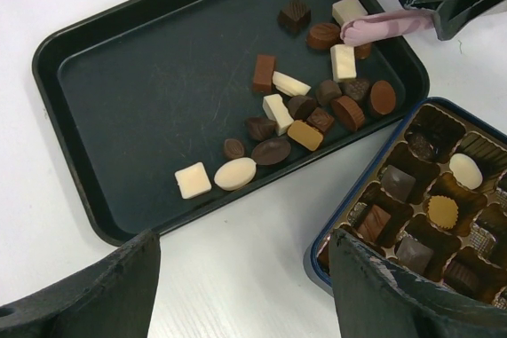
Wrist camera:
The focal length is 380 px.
Figure out the distance from the fingertips to the chocolate near (272, 151).
=> approx. 21.1cm
By how much, and which way, is the black tray near (144, 70) off to the side of the gripper?
=> left: 10.5cm
How far forward along the approach axis does the black tray near (144, 70) sit relative to the gripper's fingertips?
=> approx. 26.9cm
